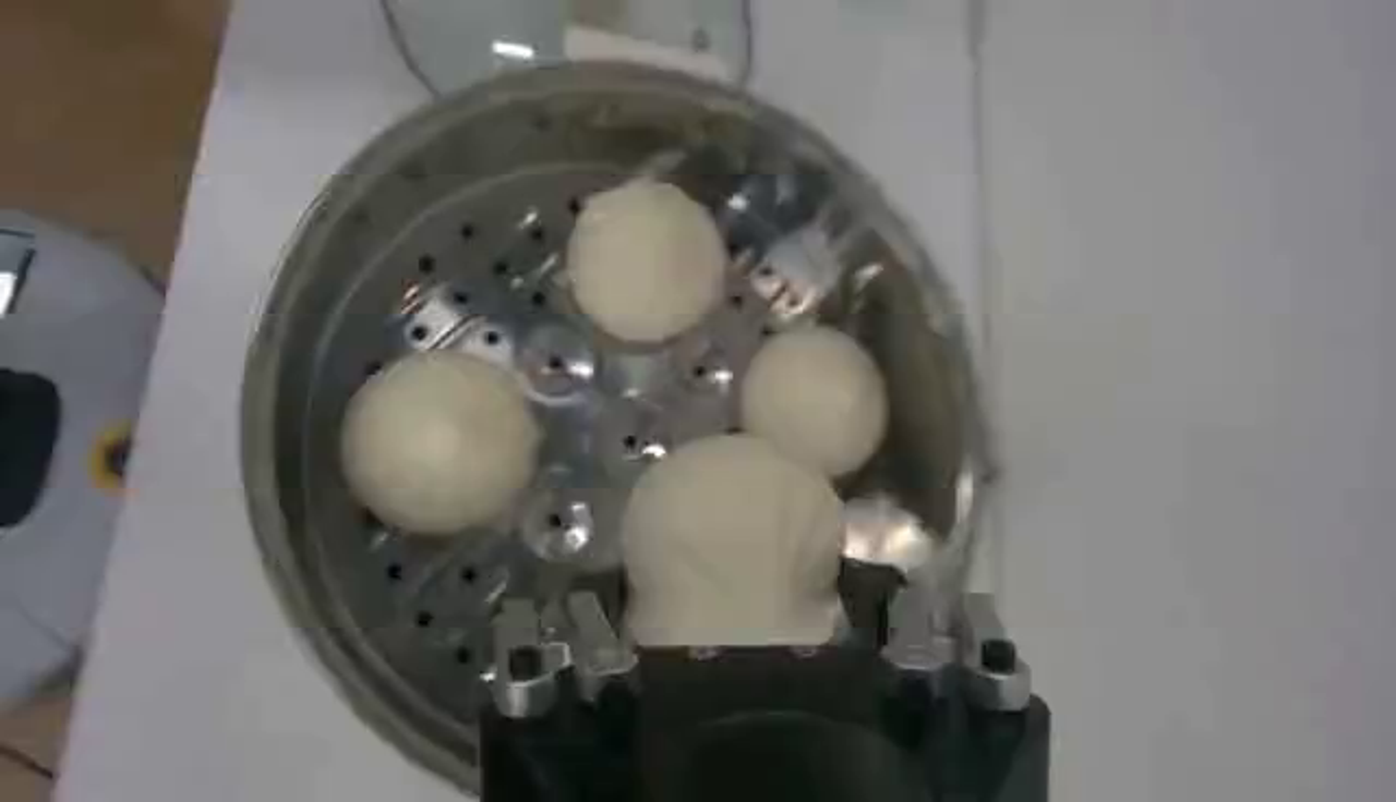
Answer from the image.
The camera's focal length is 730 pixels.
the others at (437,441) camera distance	26.8 centimetres.
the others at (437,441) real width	7.5 centimetres.
